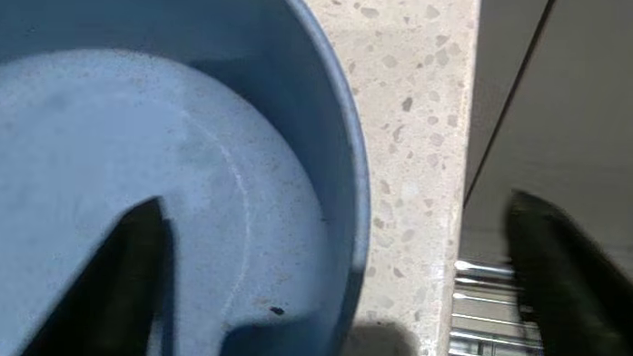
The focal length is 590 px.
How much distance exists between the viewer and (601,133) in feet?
1.416

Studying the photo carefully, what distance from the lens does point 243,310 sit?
152 mm

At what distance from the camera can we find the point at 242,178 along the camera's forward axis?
0.162 meters

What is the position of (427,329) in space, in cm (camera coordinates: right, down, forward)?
(2.8, 4.0, 15.3)

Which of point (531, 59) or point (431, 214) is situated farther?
point (531, 59)

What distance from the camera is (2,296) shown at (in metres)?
0.148

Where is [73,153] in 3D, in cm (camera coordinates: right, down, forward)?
(-7.0, -0.7, 16.6)

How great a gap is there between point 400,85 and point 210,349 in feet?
0.299

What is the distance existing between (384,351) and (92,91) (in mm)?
109

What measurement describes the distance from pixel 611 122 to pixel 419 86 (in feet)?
0.962

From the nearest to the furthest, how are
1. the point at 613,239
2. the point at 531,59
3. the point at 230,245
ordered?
the point at 230,245 → the point at 531,59 → the point at 613,239

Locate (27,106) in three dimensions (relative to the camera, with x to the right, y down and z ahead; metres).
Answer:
(-0.083, -0.020, 0.166)

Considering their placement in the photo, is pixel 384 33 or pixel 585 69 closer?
pixel 384 33

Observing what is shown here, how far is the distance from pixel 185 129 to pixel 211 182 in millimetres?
17

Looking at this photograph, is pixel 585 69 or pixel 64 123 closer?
pixel 64 123

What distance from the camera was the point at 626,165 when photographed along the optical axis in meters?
0.478

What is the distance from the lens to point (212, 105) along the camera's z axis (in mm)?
167

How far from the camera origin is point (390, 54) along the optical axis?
0.179 m

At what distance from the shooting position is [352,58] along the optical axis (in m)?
0.179

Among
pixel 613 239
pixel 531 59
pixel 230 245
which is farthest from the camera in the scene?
pixel 613 239

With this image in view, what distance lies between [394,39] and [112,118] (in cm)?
8.5

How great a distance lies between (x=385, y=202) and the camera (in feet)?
0.534

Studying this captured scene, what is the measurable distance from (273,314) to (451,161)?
65mm
